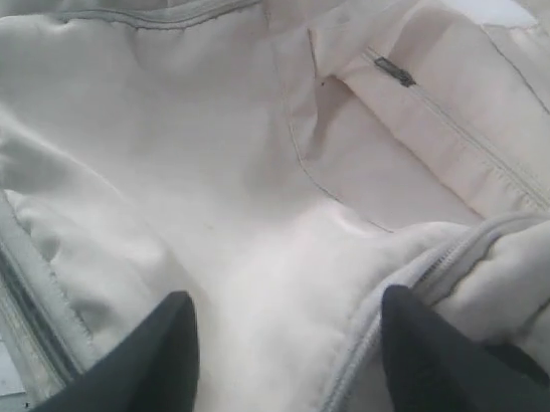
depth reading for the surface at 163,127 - 36 centimetres
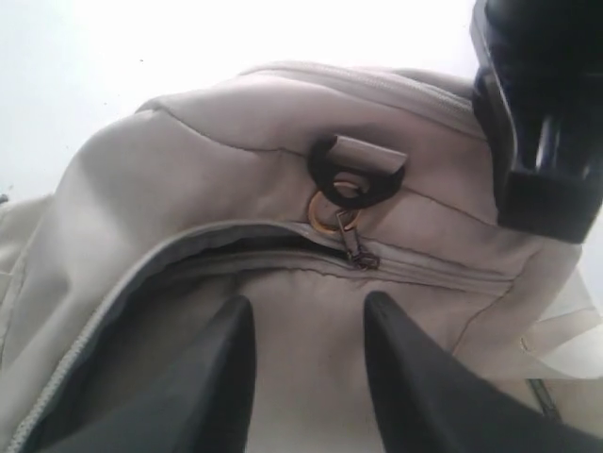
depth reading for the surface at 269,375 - 23 centimetres
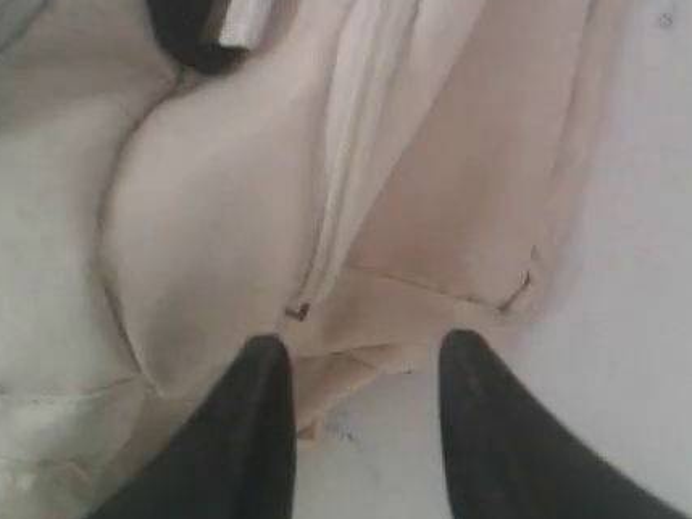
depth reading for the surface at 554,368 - 28 centimetres
